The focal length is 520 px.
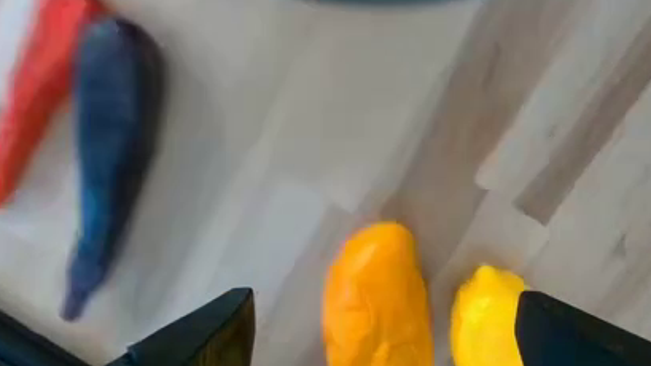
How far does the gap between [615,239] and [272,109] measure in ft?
0.61

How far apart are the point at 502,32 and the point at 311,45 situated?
93mm

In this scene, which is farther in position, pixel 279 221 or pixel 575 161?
pixel 279 221

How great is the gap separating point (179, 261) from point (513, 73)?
0.21m

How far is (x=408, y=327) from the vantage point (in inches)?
9.19

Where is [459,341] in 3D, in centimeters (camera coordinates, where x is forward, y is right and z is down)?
(23.8, 6.4, 7.6)

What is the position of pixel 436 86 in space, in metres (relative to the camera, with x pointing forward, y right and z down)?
(0.257, 0.055, -0.047)

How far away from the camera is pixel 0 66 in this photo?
30.0cm

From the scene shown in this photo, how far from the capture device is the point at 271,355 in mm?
297

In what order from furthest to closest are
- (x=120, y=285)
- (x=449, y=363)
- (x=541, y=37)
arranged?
(x=120, y=285) → (x=449, y=363) → (x=541, y=37)

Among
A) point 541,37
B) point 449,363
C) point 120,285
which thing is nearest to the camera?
point 541,37

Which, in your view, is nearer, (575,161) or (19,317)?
(575,161)

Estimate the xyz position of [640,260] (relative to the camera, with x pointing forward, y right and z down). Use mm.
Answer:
(251, 160, 39)

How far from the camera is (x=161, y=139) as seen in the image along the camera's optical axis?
0.29 m

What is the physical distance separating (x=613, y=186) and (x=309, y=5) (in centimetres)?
17.5

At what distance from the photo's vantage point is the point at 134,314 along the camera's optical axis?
0.31 metres

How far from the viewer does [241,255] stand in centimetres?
29.0

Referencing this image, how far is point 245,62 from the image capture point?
10.77 inches

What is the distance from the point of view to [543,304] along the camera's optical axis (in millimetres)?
94

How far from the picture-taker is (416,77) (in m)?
0.26

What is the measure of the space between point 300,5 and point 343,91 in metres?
0.05

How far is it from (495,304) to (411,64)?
12.3cm
